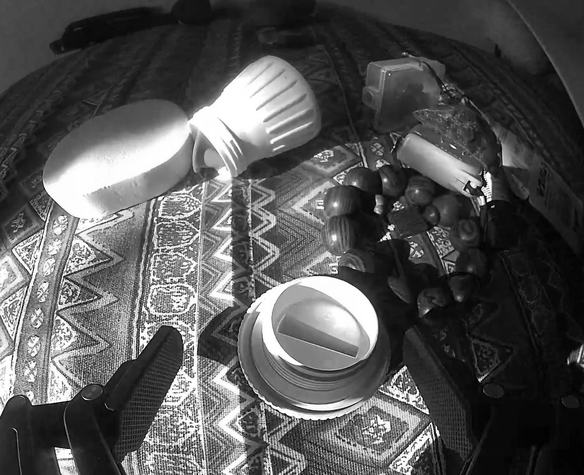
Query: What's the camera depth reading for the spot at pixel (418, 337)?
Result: 88 mm
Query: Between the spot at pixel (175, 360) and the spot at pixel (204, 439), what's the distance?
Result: 47 mm
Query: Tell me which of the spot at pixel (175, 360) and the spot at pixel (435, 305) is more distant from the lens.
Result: the spot at pixel (435, 305)
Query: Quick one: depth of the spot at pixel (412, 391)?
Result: 105 mm
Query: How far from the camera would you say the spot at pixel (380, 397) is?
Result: 105 mm
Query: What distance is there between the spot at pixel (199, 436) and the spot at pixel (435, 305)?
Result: 137 mm
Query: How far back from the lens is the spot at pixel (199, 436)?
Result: 89 mm
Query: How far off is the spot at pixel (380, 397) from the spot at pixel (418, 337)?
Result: 45 mm
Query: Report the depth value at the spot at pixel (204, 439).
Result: 89 mm
